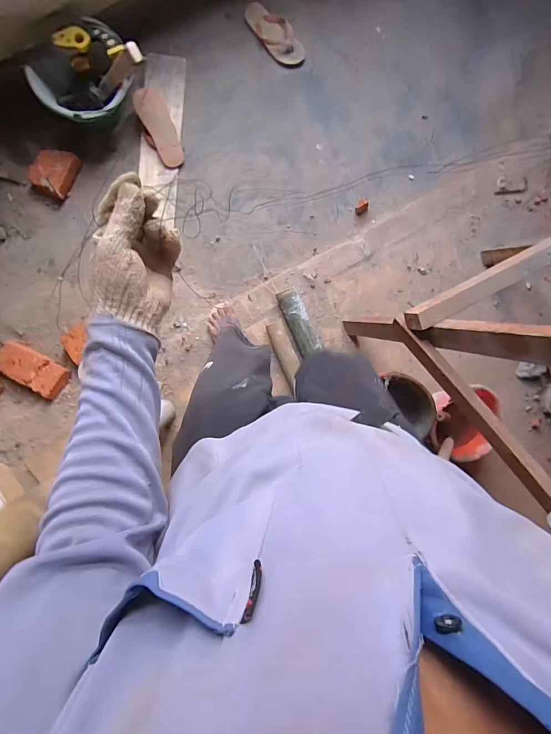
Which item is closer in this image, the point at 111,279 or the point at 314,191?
the point at 111,279

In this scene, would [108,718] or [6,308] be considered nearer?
[108,718]

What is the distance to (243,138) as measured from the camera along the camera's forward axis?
1236 mm

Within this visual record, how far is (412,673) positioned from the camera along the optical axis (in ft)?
0.434

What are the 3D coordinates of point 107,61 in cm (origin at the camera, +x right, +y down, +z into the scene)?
(-47.1, -86.0, 104.7)

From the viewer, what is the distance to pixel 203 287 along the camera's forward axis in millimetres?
1244

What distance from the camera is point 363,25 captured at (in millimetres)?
1254

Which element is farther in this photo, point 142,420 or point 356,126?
point 356,126

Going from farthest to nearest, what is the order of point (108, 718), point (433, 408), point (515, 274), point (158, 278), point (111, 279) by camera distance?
point (433, 408) > point (515, 274) > point (158, 278) > point (111, 279) > point (108, 718)

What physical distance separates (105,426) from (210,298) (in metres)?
0.966

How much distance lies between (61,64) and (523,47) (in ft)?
4.888

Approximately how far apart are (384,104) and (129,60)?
0.818m

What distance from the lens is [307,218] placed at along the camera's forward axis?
4.204 feet

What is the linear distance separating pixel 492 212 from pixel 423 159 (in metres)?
0.298

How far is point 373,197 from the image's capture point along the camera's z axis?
1.288 meters

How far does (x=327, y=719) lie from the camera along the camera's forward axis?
0.420 ft

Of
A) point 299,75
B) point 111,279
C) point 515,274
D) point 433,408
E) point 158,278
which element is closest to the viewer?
point 111,279

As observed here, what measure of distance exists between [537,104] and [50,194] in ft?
5.398

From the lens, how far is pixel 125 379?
1.128ft

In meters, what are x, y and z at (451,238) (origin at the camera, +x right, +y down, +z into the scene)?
(0.596, -0.436, 1.263)

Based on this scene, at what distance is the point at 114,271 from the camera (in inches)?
13.33

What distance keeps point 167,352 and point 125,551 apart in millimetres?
975

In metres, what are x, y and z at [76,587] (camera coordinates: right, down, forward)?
(-0.145, 0.161, 0.271)
